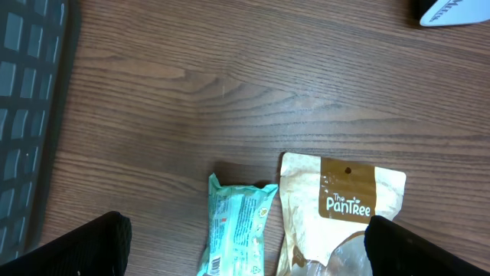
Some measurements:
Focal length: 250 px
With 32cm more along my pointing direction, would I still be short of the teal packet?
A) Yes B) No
B)
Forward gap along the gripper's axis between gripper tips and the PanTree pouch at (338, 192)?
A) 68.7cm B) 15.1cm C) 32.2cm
B)
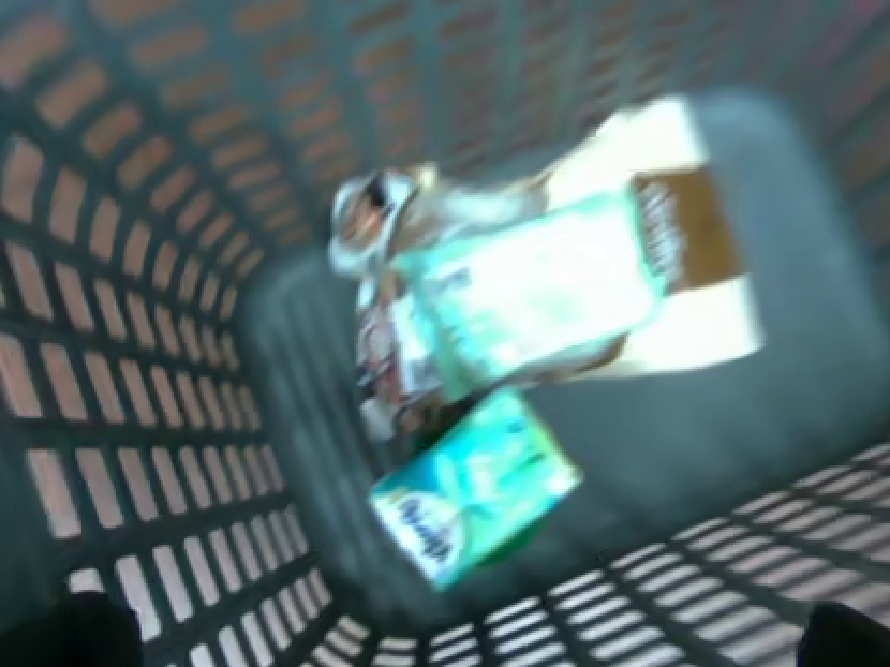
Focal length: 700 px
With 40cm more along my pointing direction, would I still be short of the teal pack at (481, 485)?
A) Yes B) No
B)
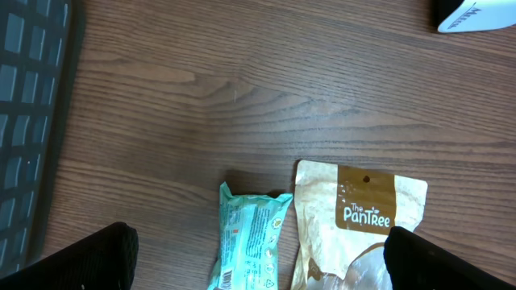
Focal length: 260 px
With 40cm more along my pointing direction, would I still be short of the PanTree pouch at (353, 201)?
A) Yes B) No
B)
